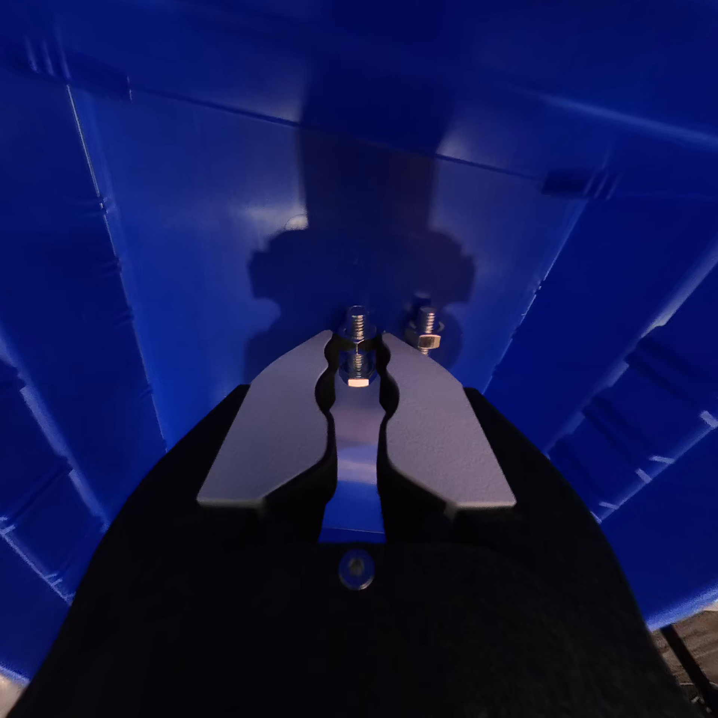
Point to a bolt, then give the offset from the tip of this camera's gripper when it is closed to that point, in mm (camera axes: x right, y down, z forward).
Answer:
(356,363), offset (0, 12, -8)

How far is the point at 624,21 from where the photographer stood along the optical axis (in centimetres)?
3.3

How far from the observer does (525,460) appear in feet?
0.23

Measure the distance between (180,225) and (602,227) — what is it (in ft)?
0.52

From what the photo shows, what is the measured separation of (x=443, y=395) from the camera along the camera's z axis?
0.09 metres

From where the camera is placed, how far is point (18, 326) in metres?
0.10

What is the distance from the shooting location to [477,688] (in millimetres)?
38

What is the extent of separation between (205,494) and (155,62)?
0.11 metres

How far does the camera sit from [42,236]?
0.321 feet

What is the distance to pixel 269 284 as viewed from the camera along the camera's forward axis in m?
0.13

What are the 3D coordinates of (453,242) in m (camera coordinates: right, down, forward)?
(0.039, -0.048, 0.123)

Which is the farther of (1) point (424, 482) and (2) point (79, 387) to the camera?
(2) point (79, 387)

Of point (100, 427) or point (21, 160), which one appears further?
point (100, 427)

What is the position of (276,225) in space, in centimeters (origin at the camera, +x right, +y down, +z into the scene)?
(-3.3, -5.3, 12.0)

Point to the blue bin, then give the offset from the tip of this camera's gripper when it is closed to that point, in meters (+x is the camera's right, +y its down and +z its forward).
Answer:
(194,233), offset (-0.066, -0.041, -0.021)

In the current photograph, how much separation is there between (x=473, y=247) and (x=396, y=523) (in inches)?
5.50

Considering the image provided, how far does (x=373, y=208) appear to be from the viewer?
116mm

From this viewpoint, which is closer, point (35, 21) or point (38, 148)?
point (35, 21)

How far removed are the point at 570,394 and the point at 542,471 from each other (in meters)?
0.06
